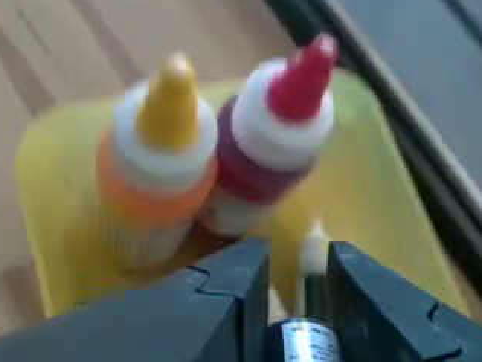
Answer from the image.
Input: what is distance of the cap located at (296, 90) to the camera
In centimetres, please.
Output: Around 12.8 centimetres.
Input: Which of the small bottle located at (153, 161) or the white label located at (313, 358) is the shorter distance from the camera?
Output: the white label
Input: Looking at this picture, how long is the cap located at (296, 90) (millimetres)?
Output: Around 24 millimetres, longest side.
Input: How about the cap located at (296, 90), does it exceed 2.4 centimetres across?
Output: nope
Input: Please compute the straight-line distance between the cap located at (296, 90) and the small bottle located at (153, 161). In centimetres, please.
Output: roughly 4.1 centimetres
